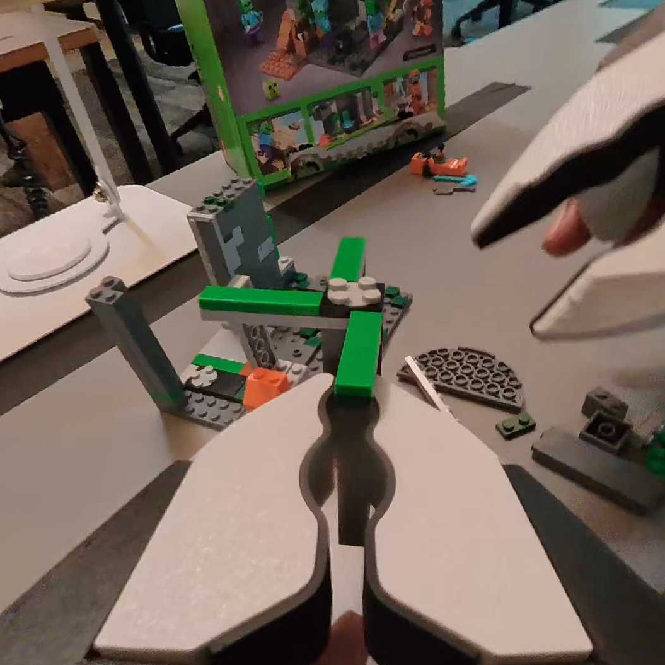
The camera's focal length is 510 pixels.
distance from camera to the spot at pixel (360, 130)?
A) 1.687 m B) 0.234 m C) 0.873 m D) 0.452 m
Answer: D)
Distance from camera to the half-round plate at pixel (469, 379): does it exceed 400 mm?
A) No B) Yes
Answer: A)
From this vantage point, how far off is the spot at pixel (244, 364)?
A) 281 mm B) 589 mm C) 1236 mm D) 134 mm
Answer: A)
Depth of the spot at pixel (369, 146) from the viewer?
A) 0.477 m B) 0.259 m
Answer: A)
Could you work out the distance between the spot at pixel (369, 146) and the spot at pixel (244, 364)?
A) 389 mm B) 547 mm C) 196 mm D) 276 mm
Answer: D)
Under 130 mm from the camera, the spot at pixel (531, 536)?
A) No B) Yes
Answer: B)
